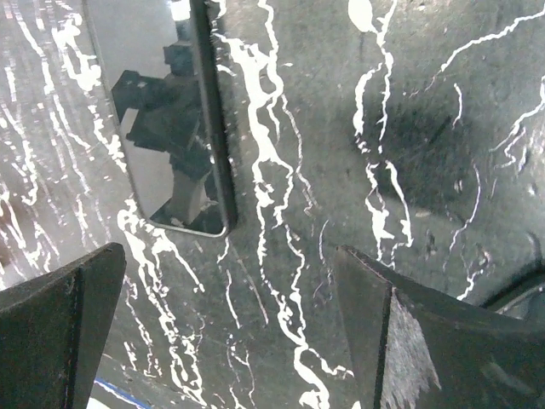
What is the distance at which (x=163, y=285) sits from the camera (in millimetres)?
301

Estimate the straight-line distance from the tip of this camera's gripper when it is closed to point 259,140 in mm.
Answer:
73

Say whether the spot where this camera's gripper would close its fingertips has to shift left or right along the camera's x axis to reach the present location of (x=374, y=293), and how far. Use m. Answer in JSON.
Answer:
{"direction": "right", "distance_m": 0.047}

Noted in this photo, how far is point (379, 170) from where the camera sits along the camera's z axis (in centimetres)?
17.5

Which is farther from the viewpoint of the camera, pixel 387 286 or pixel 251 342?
pixel 251 342

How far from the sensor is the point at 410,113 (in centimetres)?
15.8

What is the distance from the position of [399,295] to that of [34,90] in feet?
0.97

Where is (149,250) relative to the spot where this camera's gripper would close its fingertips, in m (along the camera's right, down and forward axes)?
(-0.080, 0.017, 0.139)

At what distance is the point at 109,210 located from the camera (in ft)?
0.95

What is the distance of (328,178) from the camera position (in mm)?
189

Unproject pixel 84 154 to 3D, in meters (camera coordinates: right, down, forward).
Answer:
(-0.144, -0.038, 0.273)

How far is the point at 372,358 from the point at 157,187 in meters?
0.17

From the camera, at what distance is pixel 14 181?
0.34 meters

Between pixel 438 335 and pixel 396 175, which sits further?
pixel 396 175

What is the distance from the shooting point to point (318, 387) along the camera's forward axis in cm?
26.6

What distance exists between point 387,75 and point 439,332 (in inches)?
4.53

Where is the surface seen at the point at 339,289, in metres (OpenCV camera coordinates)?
(0.025, 0.032, 0.143)

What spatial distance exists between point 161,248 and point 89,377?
0.17 meters

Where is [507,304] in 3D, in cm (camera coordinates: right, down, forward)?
(10.1, 4.3, 16.5)

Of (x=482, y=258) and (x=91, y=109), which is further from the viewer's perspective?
(x=91, y=109)

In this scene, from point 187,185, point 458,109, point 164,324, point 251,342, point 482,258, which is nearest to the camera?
point 458,109

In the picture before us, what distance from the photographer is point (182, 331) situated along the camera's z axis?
0.32m

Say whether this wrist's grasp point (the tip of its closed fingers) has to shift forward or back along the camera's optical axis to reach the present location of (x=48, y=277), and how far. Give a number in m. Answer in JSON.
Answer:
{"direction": "back", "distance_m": 0.048}

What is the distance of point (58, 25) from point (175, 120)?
111 mm

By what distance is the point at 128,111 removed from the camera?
21.4cm

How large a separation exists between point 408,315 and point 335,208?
0.369ft

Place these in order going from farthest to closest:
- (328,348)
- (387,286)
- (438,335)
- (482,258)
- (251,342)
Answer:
(251,342) → (328,348) → (482,258) → (387,286) → (438,335)
